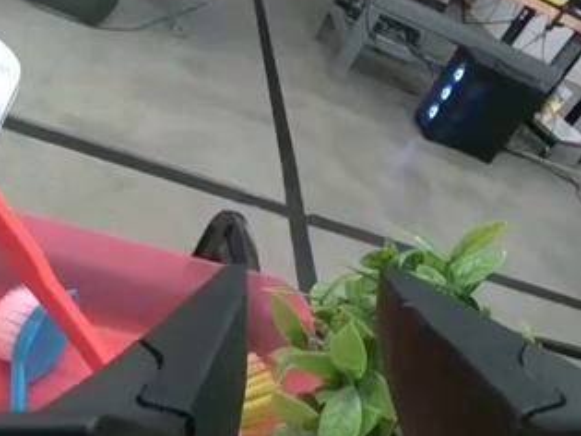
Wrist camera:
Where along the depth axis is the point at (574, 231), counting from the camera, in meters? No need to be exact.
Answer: Its depth is about 3.31 meters.
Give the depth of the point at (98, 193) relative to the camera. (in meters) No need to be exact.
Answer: The point at (98, 193) sits about 1.83 meters away.
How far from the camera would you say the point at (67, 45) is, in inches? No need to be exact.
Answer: It's 94 inches away.
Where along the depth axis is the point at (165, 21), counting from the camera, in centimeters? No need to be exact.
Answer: About 299 centimeters.
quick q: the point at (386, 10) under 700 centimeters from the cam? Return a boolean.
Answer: true
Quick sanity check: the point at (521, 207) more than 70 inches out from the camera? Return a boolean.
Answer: true
